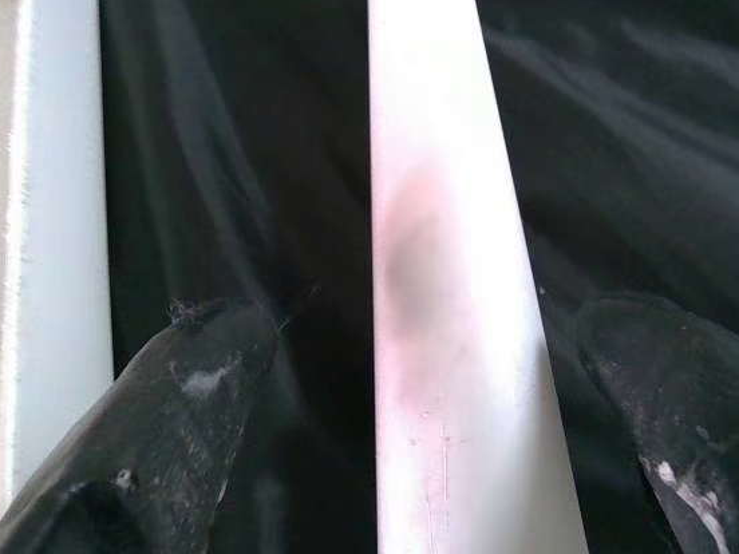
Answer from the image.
Operator: camera to the leg @ (445, 303) distance pls
In m, please.
Robot: 0.109 meters.
Operator: Tell me the distance from the camera to the spot at (459, 151). In m, please.
Robot: 0.131 meters.
Operator: How far would I have to move to get from the leg @ (445, 303) to the spot at (442, 551) in a straight line, in m?
Robot: 0.045 meters.
Operator: Depth estimate for the spot at (442, 551), please. In m, please.
Robot: 0.085 meters.
Operator: How distant is the spot at (426, 327) from the spot at (458, 262), in m?
Robot: 0.017 meters.
Operator: How far from the spot at (259, 169) is the spot at (491, 287), in m?
Robot: 0.120 meters.
